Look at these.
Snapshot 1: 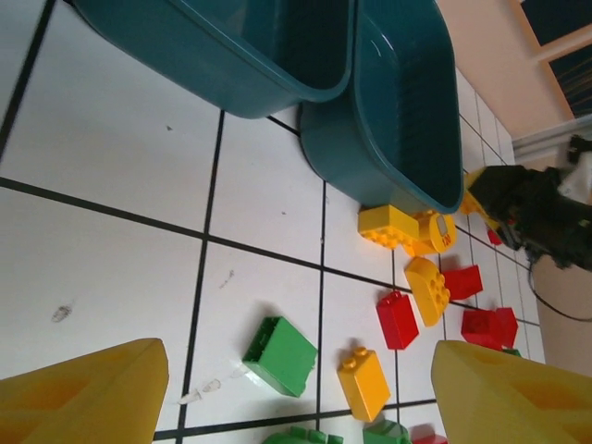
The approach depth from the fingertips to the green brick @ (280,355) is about 8.7 centimeters.
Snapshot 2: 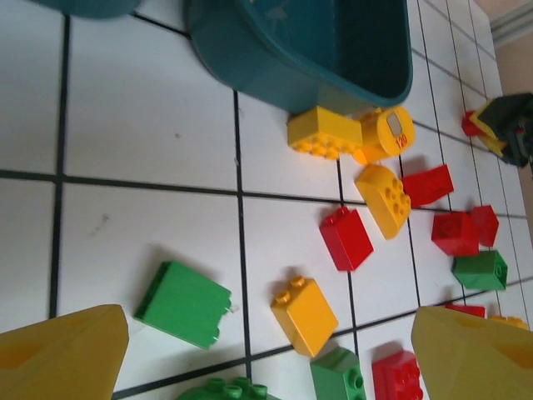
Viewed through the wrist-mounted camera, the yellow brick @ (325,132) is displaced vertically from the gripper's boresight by 1.5 centimeters up.
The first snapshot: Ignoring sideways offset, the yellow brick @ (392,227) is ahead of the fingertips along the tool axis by 19.7 centimeters.
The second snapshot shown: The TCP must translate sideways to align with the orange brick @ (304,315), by 2.3 centimeters right.
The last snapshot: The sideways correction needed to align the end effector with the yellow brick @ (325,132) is 3.9 centimeters right.
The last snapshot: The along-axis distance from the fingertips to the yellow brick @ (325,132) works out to 15.4 centimeters.
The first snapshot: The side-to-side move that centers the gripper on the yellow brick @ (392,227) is 7.7 centimeters right.
